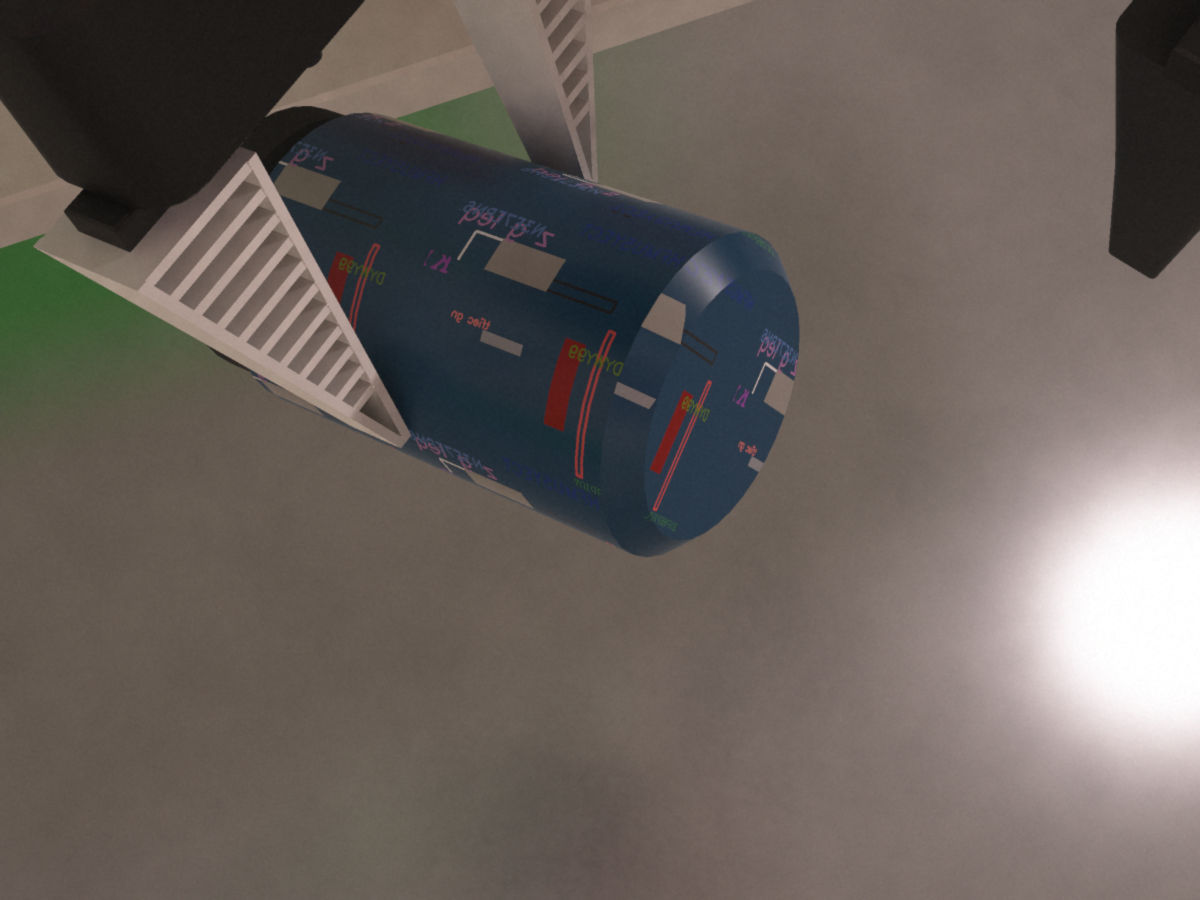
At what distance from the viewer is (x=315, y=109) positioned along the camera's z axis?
1.307 feet

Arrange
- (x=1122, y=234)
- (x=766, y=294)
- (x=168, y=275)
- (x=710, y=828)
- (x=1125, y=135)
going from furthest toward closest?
(x=710, y=828), (x=766, y=294), (x=168, y=275), (x=1122, y=234), (x=1125, y=135)

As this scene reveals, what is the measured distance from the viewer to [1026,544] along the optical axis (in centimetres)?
125.8

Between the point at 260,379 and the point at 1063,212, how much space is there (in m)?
1.053

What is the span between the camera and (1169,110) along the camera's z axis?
0.219m

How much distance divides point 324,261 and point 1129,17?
19.0 centimetres

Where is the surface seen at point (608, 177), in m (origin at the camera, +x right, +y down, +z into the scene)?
(0.007, -0.210, 1.337)

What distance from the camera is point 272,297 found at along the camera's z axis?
30.6 cm

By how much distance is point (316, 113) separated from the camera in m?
0.394

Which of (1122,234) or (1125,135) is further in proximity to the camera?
(1122,234)

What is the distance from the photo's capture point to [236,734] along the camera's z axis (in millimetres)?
1213

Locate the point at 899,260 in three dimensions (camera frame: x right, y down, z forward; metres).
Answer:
(0.228, -0.144, 1.320)

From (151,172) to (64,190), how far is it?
31.1cm

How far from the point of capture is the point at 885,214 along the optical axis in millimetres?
1331

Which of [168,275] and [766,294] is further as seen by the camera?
[766,294]

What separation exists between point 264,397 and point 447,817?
0.337 meters

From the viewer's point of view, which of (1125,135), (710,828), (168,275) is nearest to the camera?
(1125,135)

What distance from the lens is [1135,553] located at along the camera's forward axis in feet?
4.123

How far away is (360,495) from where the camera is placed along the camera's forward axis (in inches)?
49.72

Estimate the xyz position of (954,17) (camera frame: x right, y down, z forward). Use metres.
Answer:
(0.283, -0.345, 1.380)

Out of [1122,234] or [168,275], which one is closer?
[1122,234]

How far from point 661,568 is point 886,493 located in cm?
17.5

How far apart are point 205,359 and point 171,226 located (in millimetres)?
1034
